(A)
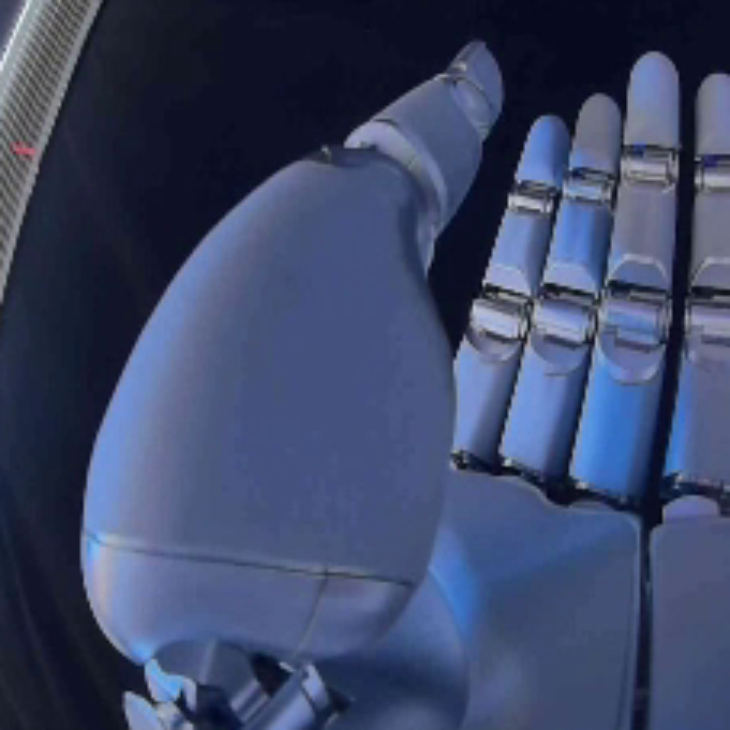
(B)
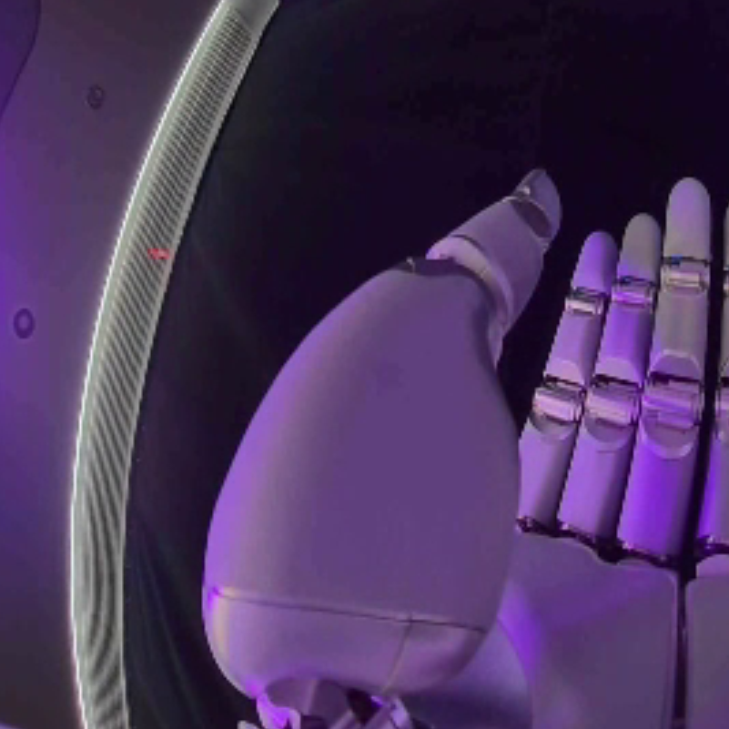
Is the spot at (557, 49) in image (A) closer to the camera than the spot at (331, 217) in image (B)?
yes
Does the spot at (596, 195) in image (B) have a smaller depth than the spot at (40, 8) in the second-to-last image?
yes
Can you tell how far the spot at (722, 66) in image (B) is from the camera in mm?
293 mm
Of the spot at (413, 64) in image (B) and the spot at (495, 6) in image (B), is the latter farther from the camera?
no
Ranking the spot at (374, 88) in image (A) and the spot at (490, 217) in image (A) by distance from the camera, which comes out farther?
the spot at (374, 88) in image (A)
